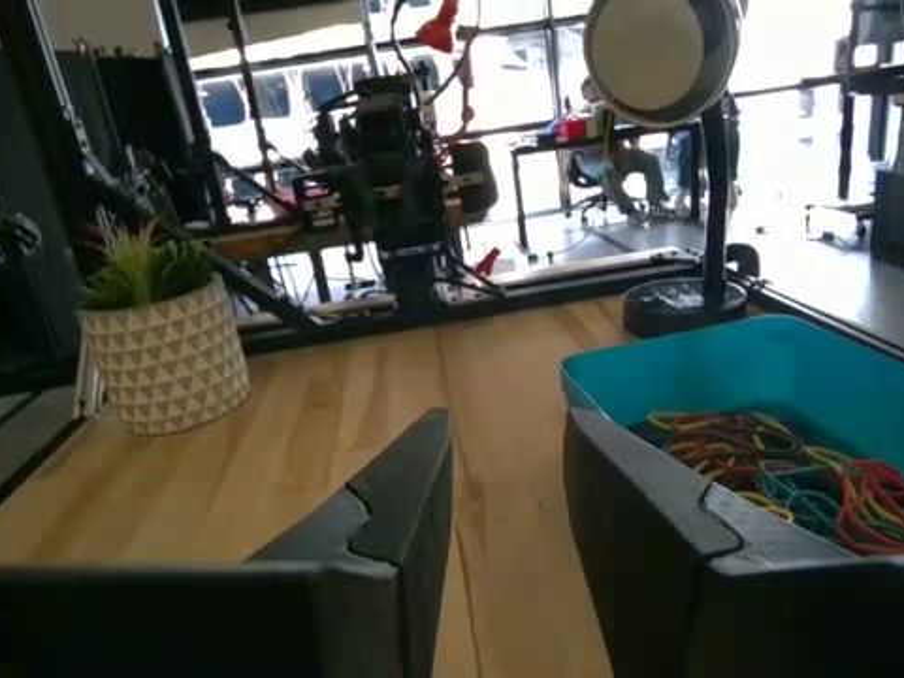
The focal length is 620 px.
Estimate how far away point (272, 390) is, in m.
0.64
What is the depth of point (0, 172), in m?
3.15
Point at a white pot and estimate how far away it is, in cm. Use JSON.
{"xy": [164, 347], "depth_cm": 54.8}
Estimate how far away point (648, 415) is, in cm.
46.0
